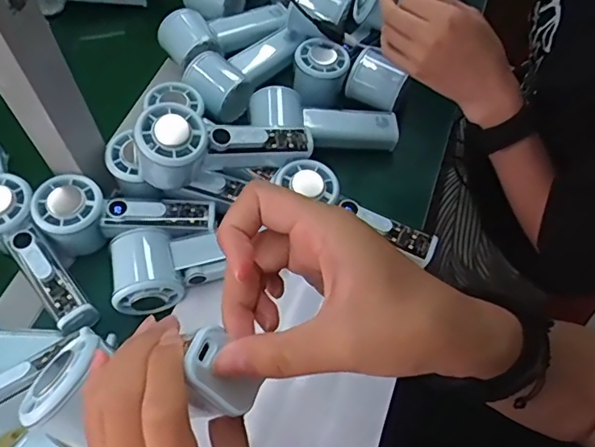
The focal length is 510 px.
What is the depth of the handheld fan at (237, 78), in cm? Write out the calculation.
Endpoints: (287, 27), (207, 112)
Real size ≈ 12.9 cm
Size in pixels = sqrt((287 - 207)^2 + (112 - 27)^2) = 117 px
Depth = focal length * real size / size in pixels = 510 * 12.9 / 117 = 56.2 cm
